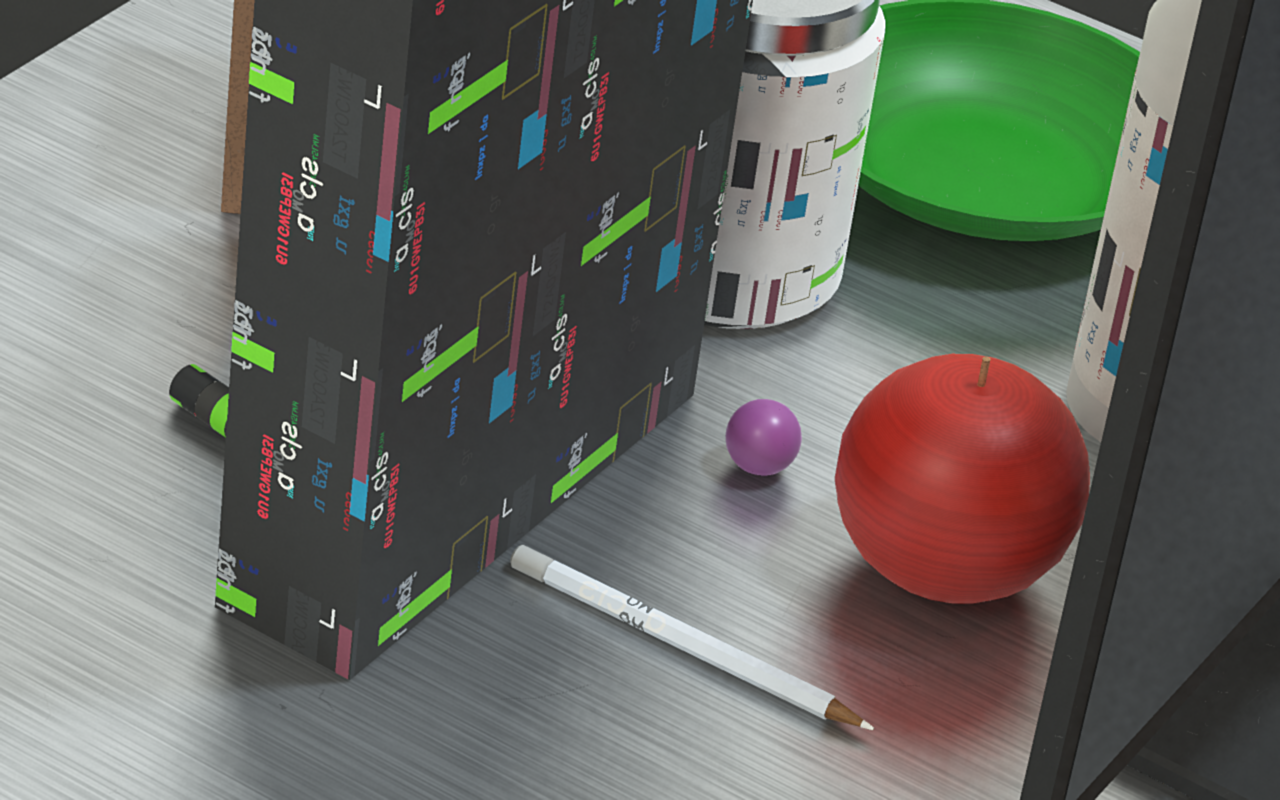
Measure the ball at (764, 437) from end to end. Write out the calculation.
Actual span ≈ 2.5 cm
Edges: (725, 437), (801, 437)
Apparent span = 801 - 725 = 76 px
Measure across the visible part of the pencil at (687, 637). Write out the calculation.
Actual span ≈ 13.2 cm
Edges: (512, 553), (873, 728)
Apparent span = sqrt((873 - 512)^2 + (728 - 553)^2) = 401 px
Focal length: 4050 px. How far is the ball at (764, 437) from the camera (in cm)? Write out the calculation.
Distance = focal length * actual span / apparent span = 4050 * 2.5 / 76 = 133.2 cm
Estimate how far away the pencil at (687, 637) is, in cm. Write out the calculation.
Distance = focal length * actual span / apparent span = 4050 * 13.2 / 401 = 133.3 cm
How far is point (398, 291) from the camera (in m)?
1.167
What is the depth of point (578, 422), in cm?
131.3
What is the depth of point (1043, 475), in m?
1.270
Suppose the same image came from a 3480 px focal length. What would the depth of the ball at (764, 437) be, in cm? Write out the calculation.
Distance = focal length * actual span / apparent span = 3480 * 2.5 / 76 = 114.5 cm
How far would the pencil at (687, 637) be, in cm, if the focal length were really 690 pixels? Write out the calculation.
Distance = focal length * actual span / apparent span = 690 * 13.2 / 401 = 22.7 cm
